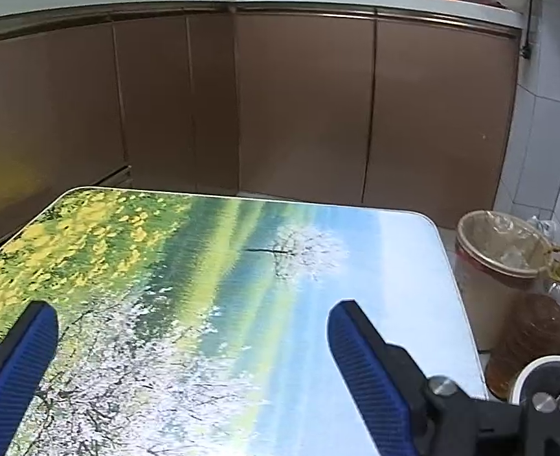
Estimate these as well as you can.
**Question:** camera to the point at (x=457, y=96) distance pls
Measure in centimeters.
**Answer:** It's roughly 105.6 centimeters from the lens.

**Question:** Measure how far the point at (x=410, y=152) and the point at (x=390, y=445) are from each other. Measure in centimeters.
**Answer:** Around 120.8 centimeters, point to point.

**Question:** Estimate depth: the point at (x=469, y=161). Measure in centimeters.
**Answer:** About 113.7 centimeters from the camera.

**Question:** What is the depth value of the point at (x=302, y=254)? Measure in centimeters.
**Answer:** Roughly 47.5 centimeters.

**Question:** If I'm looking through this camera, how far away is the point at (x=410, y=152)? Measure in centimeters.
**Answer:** The camera is 118.6 centimeters from the point at (x=410, y=152).

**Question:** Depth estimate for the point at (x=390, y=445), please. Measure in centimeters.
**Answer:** Close to 7.5 centimeters.

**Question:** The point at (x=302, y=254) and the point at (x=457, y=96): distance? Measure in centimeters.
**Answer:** They're about 87.5 centimeters apart.

